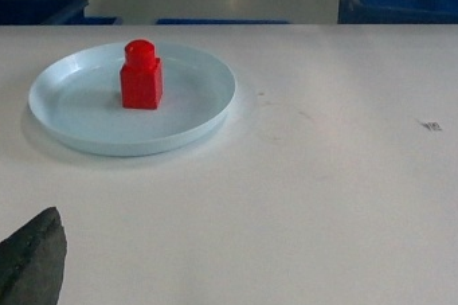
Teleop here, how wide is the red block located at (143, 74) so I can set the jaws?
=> ~3.5 cm
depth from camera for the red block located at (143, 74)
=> ~45.7 cm
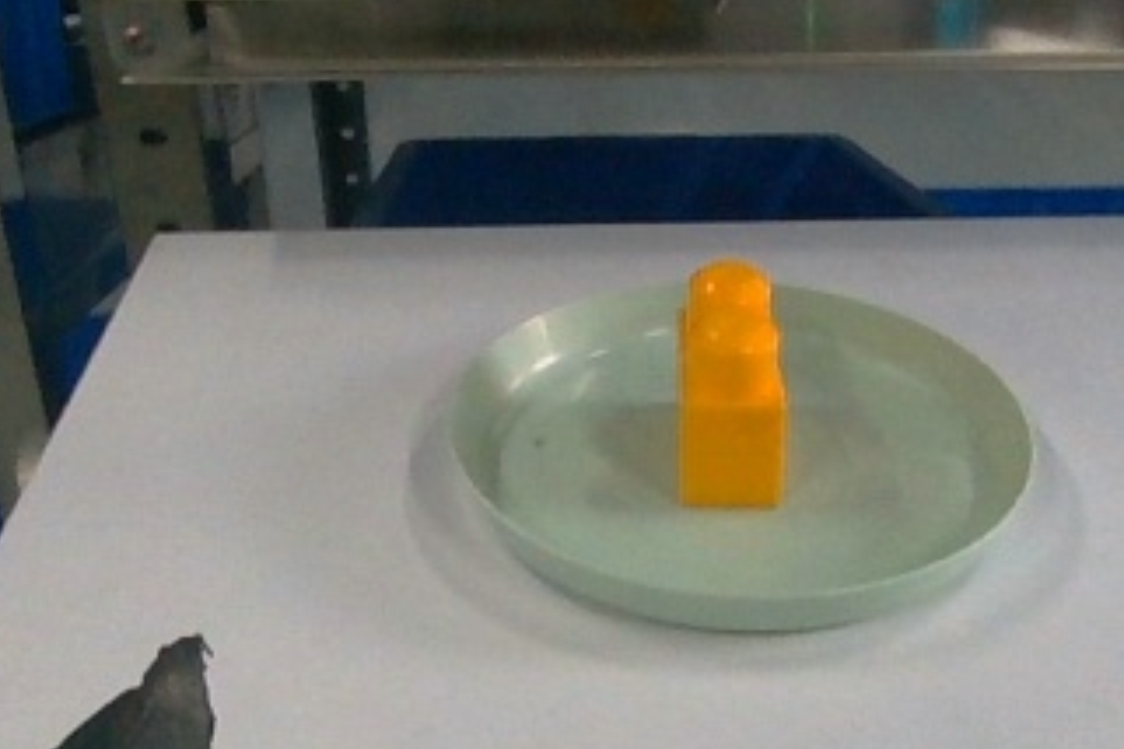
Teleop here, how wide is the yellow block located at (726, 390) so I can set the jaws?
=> ~2.9 cm
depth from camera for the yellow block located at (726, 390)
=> ~39.4 cm
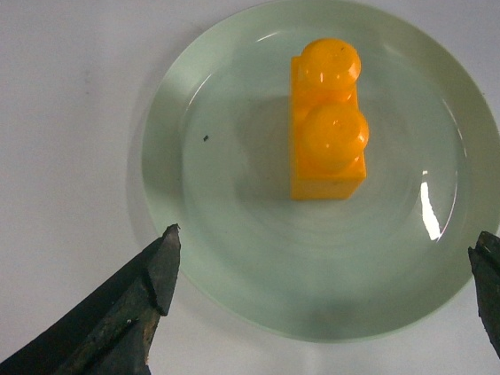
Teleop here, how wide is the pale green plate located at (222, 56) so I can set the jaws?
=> ~18.5 cm
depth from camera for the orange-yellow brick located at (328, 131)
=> ~14.2 cm
